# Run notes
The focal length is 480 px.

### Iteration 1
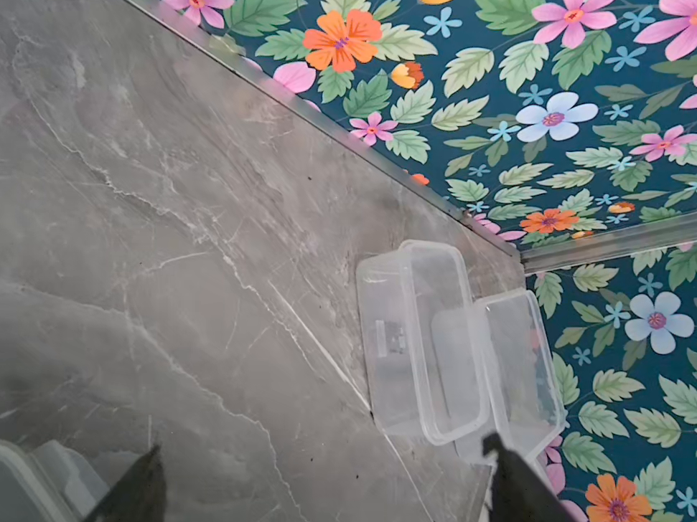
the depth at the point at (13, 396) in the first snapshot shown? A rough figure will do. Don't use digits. Two hundred seventy-four millimetres.
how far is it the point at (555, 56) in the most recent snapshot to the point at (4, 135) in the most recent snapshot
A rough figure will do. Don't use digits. Four hundred seventy-three millimetres.

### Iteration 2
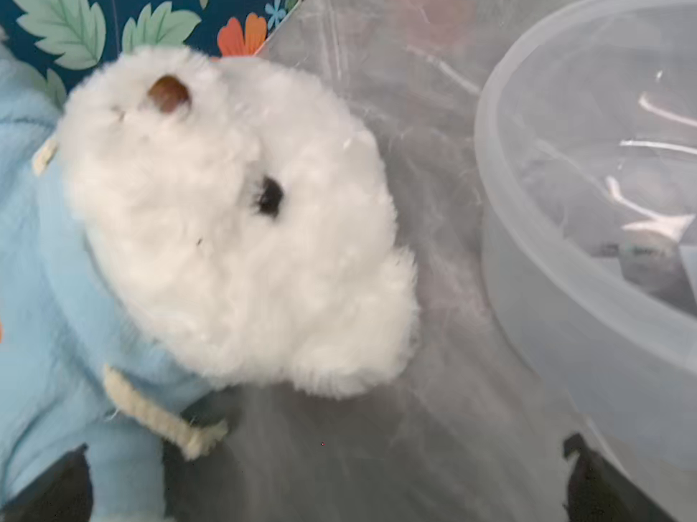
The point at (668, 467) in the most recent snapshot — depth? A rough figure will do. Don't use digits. One hundred sixty-seven millimetres.
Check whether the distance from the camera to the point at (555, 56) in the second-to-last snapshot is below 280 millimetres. No.
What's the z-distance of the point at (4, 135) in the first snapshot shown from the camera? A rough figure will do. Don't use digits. Two hundred eighty-seven millimetres.
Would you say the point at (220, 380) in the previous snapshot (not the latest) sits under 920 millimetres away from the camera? Yes.
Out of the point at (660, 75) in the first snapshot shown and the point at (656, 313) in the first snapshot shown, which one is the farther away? The point at (656, 313) in the first snapshot shown.
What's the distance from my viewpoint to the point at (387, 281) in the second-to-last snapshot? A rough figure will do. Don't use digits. Five hundred eighteen millimetres.
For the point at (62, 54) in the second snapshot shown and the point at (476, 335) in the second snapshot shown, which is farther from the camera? The point at (62, 54) in the second snapshot shown.
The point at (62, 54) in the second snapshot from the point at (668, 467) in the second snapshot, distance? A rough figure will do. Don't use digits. Three hundred fifty-six millimetres.
